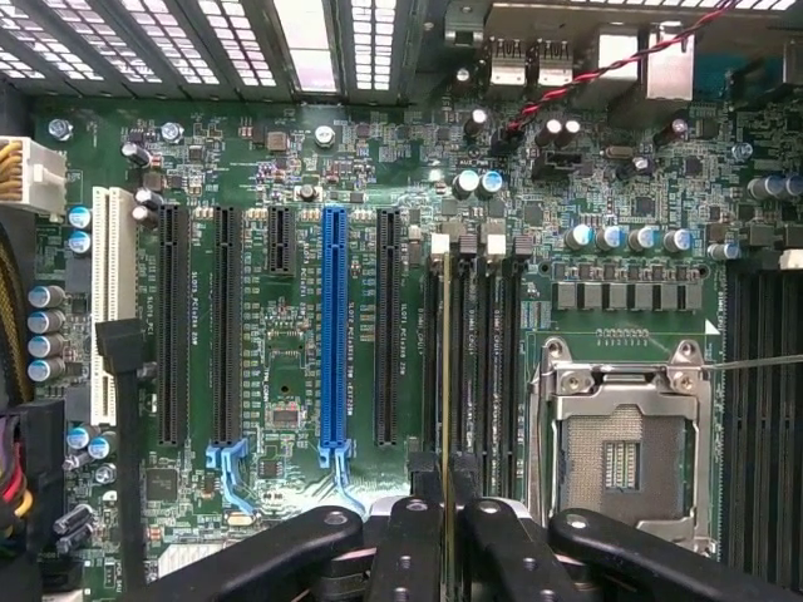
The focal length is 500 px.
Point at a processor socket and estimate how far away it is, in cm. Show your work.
Pixel: (622, 458)
Edges: (530, 443), (711, 447)
Size in pixels = √((711 − 530)² + (447 − 443)²) = 181 px
True size ≈ 7.6 cm
Depth = focal length × true size ÷ size in pixels = 500 × 7.6 ÷ 181 = 21.0 cm
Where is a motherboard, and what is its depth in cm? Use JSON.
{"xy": [289, 164], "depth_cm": 19.3}
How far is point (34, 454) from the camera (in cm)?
17.1
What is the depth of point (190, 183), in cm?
19.1
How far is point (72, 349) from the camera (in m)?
0.19
